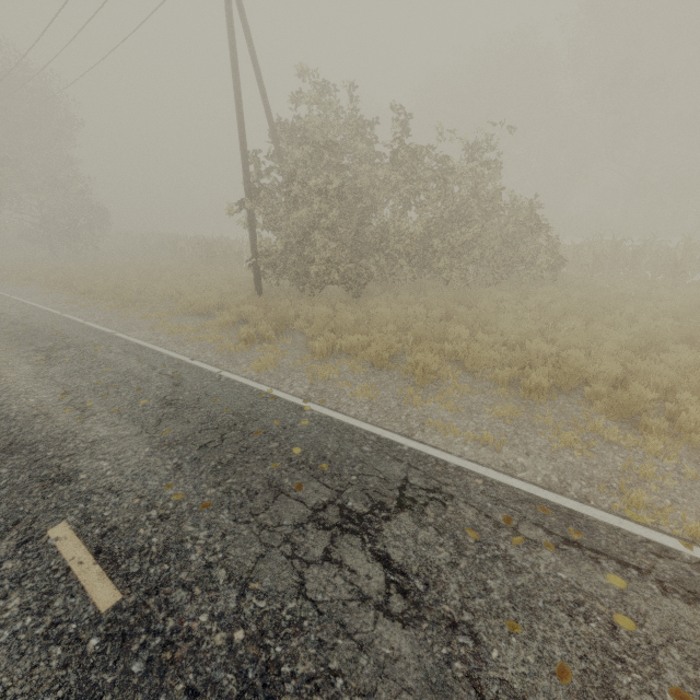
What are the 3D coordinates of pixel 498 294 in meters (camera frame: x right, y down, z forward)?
(5.02, -1.87, 11.86)

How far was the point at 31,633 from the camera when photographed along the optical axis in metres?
2.99

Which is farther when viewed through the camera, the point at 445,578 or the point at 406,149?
the point at 406,149

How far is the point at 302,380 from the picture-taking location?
7.64 metres

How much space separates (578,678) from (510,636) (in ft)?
1.54

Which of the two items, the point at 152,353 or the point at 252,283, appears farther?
the point at 252,283

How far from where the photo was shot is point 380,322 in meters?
9.90

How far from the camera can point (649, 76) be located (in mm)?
25484

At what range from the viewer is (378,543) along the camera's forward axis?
365 cm

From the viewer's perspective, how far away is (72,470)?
487cm

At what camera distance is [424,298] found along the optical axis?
12453mm

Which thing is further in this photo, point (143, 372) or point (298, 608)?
point (143, 372)

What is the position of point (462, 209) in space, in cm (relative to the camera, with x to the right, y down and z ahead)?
(403, -505, 1258)

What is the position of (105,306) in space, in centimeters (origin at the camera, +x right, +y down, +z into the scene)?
(-987, -174, 1413)

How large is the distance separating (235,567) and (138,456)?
262 centimetres

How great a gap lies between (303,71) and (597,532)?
48.1ft

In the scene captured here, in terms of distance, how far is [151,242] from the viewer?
98.7 ft

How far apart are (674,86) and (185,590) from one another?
114ft

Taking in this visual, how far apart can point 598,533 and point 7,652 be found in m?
5.54

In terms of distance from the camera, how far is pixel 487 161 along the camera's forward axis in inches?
468

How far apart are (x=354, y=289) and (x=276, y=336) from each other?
3809mm

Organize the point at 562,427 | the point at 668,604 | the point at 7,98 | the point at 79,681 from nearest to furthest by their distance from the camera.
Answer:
the point at 79,681 → the point at 668,604 → the point at 562,427 → the point at 7,98

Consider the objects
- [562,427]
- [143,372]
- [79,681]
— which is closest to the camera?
[79,681]
